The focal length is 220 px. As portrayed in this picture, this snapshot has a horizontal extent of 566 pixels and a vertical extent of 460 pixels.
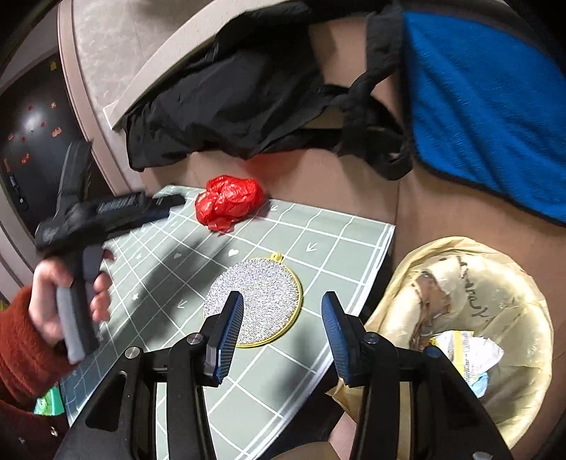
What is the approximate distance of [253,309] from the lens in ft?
0.688

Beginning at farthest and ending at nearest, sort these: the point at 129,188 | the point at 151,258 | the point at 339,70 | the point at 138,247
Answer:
the point at 129,188, the point at 138,247, the point at 151,258, the point at 339,70

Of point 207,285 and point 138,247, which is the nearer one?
point 207,285

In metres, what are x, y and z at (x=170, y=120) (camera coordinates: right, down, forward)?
(-0.217, -0.234, 0.338)

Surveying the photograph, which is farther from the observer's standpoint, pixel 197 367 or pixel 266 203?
pixel 266 203

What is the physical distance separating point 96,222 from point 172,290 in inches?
6.01

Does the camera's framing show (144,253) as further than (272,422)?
Yes

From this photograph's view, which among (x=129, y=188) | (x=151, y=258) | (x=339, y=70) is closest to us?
(x=339, y=70)

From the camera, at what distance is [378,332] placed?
6.78 inches

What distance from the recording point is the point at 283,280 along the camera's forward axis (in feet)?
0.746

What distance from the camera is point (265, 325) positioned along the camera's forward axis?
0.195 m

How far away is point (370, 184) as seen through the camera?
24.2cm

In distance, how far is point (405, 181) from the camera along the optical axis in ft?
0.687

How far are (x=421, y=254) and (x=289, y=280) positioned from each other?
0.148 m

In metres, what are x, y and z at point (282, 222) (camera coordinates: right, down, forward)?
(0.002, -0.026, 0.313)

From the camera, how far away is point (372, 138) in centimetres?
17.0

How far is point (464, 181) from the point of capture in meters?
0.155

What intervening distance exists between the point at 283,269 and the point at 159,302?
7.11 inches

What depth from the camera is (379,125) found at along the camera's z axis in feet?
0.529

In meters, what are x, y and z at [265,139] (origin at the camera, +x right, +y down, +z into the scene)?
(-0.021, -0.132, 0.263)

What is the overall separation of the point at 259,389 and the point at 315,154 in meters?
0.269

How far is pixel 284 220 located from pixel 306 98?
0.171 m

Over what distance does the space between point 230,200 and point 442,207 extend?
0.909ft
